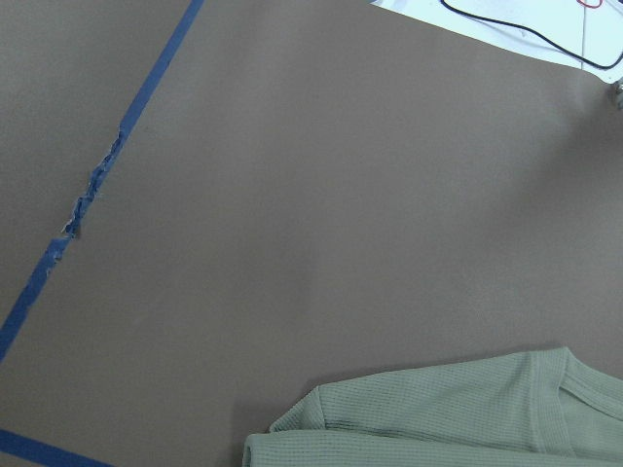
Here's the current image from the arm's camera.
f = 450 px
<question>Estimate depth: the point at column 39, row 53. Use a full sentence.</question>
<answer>The point at column 39, row 53 lies at roughly 336 mm from the camera.</answer>
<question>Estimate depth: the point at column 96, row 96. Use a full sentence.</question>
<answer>The point at column 96, row 96 lies at roughly 328 mm from the camera.</answer>
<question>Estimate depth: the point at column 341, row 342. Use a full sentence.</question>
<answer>The point at column 341, row 342 lies at roughly 285 mm from the camera.</answer>
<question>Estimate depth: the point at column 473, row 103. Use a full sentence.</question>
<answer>The point at column 473, row 103 lies at roughly 375 mm from the camera.</answer>
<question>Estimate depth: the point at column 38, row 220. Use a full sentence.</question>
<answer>The point at column 38, row 220 lies at roughly 288 mm from the camera.</answer>
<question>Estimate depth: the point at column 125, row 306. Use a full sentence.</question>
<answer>The point at column 125, row 306 lies at roughly 275 mm from the camera.</answer>
